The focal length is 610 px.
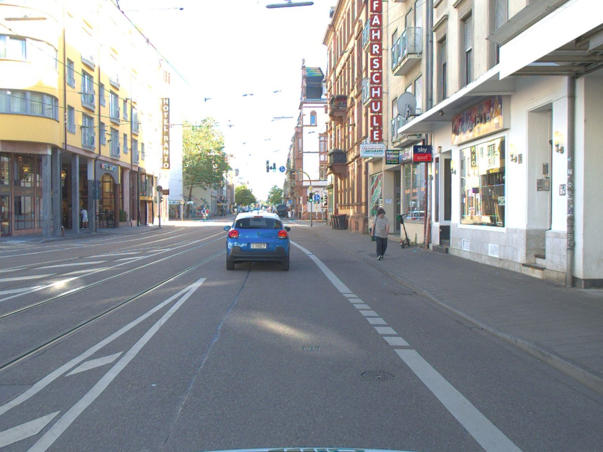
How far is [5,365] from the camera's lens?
609 cm

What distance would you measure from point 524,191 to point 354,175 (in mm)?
26171

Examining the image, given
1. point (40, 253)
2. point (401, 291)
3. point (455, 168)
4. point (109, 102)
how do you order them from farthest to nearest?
point (109, 102) > point (40, 253) > point (455, 168) > point (401, 291)

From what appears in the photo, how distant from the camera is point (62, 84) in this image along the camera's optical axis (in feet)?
116

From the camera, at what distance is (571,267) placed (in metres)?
11.3

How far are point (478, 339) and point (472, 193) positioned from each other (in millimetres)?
9831

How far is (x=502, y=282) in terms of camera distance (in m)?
12.2

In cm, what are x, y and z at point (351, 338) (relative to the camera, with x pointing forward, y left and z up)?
(769, -62, -135)

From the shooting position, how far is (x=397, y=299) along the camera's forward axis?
11.1 metres

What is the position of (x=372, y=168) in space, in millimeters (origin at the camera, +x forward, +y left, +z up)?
(33970, -3964, 3054)

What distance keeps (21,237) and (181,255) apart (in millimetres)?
15413

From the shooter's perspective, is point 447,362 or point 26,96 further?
point 26,96

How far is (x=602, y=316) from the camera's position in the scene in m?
8.50

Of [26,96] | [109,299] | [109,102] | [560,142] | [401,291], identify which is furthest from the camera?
[109,102]

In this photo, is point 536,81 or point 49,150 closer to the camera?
point 536,81

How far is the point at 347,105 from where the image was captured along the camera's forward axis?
4451 cm

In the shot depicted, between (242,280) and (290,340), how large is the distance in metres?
6.33

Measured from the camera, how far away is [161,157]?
219ft

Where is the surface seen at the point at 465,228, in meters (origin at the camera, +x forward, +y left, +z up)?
(17.69, -4.72, -0.08)

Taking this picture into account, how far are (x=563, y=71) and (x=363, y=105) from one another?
74.0ft

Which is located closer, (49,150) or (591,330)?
(591,330)

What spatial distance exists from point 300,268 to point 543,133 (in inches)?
267

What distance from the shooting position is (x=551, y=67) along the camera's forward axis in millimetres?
10803
